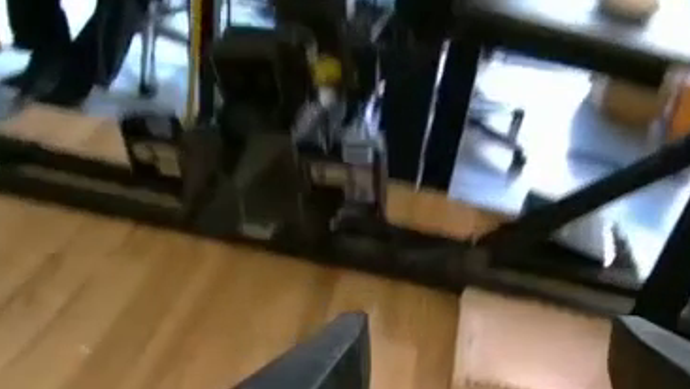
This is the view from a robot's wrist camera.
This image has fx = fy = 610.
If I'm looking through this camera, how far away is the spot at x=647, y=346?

Around 8.3 cm

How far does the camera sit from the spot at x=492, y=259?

Around 65.6 cm

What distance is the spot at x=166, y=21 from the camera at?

Around 257.4 cm

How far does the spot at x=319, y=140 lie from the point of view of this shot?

Around 45.2 cm

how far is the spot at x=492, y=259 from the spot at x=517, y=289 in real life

Around 4.8 cm

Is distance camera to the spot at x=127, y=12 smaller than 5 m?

Yes

